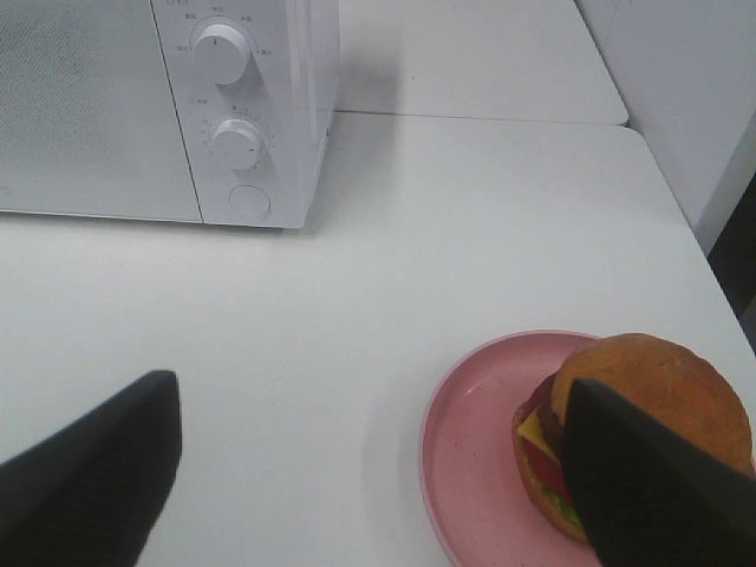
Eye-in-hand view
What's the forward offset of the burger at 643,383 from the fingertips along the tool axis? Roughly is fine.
Looks like 6 in.
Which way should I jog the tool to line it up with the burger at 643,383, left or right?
Confirmed: right.
